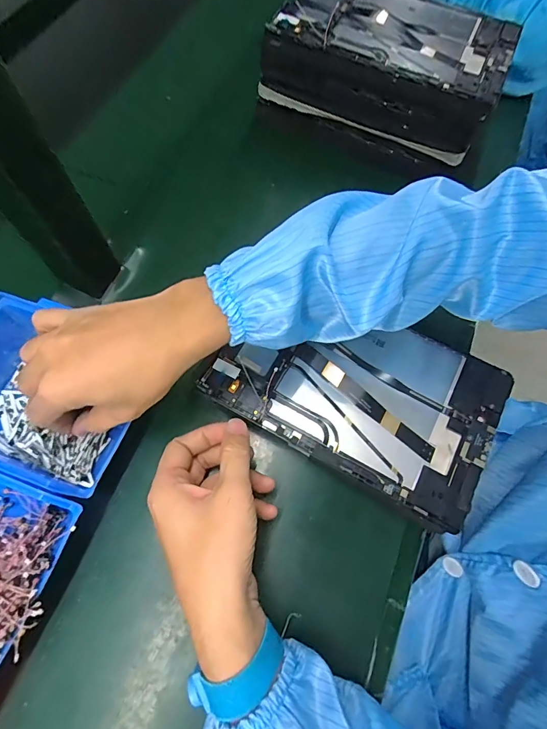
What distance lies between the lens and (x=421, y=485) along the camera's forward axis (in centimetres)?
30.5

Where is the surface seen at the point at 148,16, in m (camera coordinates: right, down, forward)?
(-0.373, -1.037, 1.188)

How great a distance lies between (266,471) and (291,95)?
41.0 centimetres

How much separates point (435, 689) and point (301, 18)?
0.683 m

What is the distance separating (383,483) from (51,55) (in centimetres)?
155.8

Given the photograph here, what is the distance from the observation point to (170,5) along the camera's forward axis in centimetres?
115.9

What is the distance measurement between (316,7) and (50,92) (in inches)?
46.85

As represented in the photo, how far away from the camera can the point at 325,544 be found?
0.312 meters

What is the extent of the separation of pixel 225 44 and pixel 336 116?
40.81 inches

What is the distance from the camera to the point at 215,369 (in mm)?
340

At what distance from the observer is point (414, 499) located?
301 millimetres

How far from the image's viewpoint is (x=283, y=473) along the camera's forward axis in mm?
333

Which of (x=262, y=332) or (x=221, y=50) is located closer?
(x=262, y=332)

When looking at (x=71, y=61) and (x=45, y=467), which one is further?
(x=71, y=61)

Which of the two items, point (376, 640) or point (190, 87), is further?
point (190, 87)

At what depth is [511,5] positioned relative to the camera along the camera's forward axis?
1.480ft

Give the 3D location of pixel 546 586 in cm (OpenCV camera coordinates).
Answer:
(19.6, 16.0, 27.3)

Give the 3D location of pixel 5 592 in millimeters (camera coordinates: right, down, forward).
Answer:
(-172, 147, 255)

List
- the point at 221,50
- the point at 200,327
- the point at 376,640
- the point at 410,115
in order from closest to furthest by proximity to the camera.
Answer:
the point at 200,327 → the point at 376,640 → the point at 410,115 → the point at 221,50

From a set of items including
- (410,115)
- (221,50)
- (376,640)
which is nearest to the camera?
(376,640)

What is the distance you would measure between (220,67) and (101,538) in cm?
141.8

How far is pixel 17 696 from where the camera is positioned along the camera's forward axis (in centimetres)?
27.2

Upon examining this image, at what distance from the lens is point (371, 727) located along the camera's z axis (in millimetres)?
234
